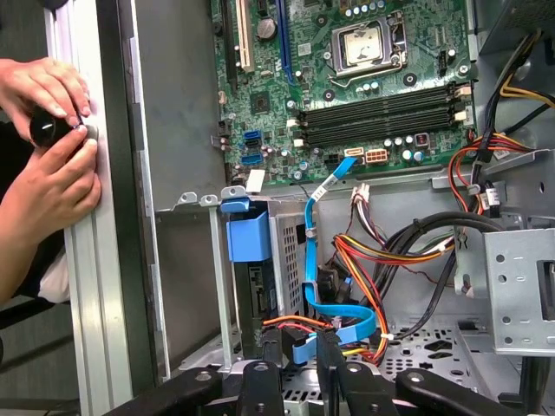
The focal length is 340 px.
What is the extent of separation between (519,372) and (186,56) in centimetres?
38.1

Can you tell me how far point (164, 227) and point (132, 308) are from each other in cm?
7.1

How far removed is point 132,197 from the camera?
0.227 meters

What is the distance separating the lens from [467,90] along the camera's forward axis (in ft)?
0.932

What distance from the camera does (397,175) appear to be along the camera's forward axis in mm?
330

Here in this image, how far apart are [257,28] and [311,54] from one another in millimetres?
65

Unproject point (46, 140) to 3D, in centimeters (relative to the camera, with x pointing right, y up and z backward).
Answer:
(-29.6, 9.2, -43.5)

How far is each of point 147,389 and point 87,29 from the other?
1.550ft

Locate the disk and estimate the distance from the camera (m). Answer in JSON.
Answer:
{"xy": [261, 287], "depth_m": 0.221}

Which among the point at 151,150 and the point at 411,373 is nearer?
the point at 411,373

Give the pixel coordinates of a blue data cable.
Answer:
[313,260]

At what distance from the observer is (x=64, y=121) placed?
440mm

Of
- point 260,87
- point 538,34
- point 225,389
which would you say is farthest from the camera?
point 260,87

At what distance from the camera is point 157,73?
291mm

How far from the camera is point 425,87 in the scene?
311 mm

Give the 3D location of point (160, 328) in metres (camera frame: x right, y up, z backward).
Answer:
(-0.078, -0.079, -0.229)

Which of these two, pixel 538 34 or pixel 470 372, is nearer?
pixel 470 372

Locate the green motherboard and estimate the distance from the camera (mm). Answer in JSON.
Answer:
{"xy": [363, 78], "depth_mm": 328}

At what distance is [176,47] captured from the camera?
321 millimetres

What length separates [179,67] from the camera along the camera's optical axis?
324mm
